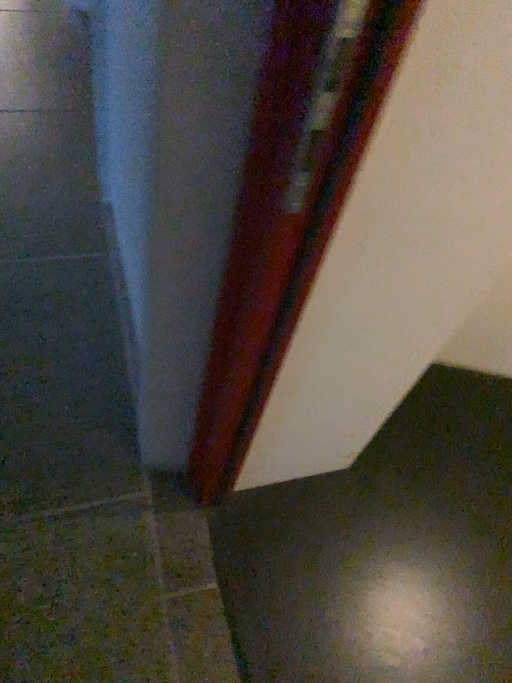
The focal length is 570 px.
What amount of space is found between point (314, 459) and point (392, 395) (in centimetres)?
30

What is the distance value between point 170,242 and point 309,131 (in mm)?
274

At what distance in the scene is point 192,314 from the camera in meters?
0.84

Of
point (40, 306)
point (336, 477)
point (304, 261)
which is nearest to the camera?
point (304, 261)

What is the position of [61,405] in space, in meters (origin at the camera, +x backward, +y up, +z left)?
(-1.34, -0.17, 0.46)

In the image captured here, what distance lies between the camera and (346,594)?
1.20 metres

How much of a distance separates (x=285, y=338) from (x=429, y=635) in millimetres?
819

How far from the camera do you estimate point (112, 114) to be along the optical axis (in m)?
1.69

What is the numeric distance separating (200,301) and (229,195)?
218 mm

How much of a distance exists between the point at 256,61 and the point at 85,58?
1976mm

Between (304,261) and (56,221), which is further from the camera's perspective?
(56,221)

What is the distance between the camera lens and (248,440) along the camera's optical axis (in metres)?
1.01

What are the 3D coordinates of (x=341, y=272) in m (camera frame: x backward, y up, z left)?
(-0.71, 0.08, -0.11)

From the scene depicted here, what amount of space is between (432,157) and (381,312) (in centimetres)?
26

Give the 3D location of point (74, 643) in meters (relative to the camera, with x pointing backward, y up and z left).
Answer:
(-1.07, -0.58, 0.34)

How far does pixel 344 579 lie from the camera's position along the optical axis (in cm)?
122

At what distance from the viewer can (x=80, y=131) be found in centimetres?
195

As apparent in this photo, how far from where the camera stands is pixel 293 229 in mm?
628

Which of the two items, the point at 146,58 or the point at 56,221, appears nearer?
the point at 146,58

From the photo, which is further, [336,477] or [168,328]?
[336,477]

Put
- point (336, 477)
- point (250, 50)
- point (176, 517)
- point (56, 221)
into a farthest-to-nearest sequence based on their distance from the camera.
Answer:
point (56, 221), point (336, 477), point (176, 517), point (250, 50)

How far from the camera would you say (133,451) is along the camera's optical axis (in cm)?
128

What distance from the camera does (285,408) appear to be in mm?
995
